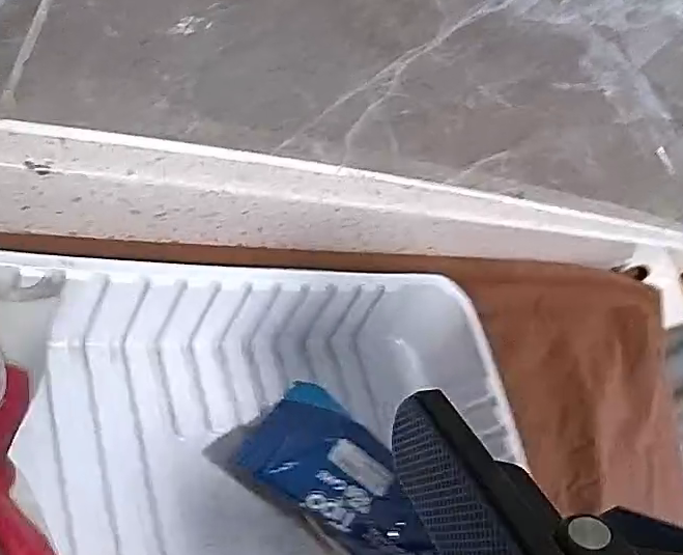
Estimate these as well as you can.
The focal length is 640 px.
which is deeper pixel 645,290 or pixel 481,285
It's pixel 645,290.
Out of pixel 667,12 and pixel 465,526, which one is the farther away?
Pixel 667,12 lies farther out.
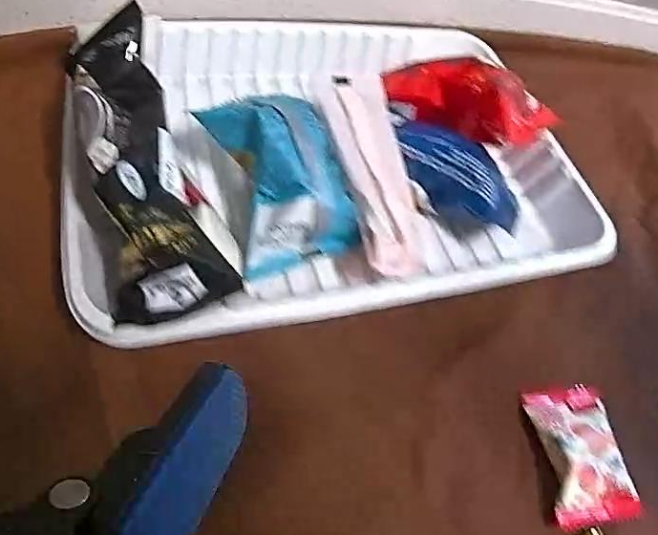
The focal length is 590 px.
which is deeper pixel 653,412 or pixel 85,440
It's pixel 653,412.
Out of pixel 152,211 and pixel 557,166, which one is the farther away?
Pixel 557,166 lies farther out.
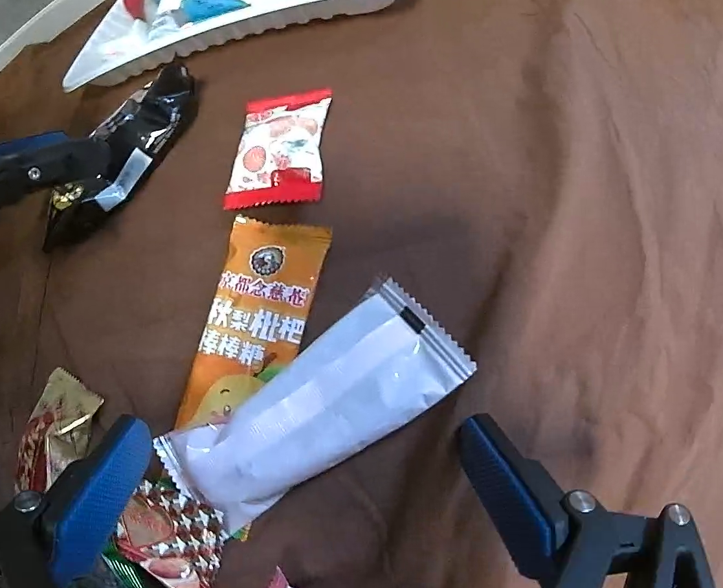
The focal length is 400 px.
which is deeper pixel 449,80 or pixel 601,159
It's pixel 449,80.
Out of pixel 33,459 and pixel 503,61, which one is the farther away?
Pixel 503,61 lies farther out.
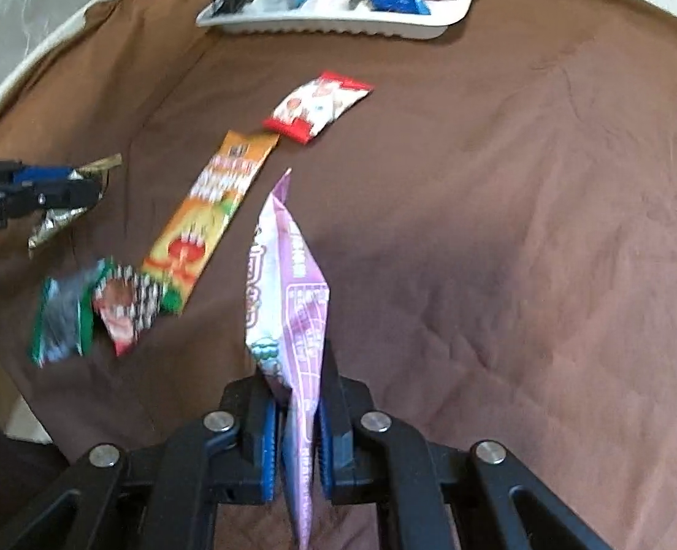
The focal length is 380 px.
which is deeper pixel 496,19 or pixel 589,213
It's pixel 496,19.
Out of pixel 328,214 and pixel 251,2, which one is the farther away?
Pixel 251,2 lies farther out.
